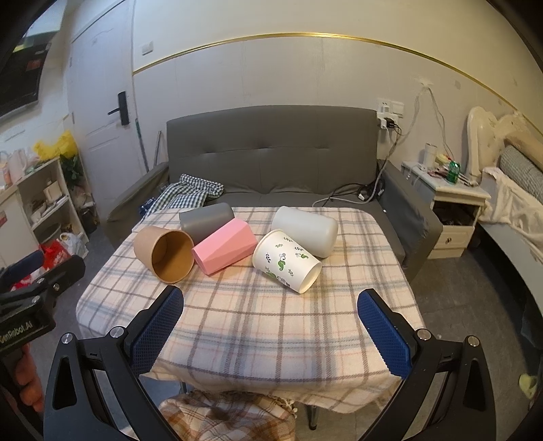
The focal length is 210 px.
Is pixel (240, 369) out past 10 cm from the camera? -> Yes
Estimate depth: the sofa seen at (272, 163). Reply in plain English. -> About 101.9 cm.
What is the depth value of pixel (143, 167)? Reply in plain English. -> It's roughly 126.1 cm from the lens.
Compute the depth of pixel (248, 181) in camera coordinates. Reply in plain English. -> It's about 107.1 cm away.
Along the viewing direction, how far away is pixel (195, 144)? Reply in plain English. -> Approximately 103.1 cm.
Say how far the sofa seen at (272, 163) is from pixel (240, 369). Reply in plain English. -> Straight line: 95.6 cm.
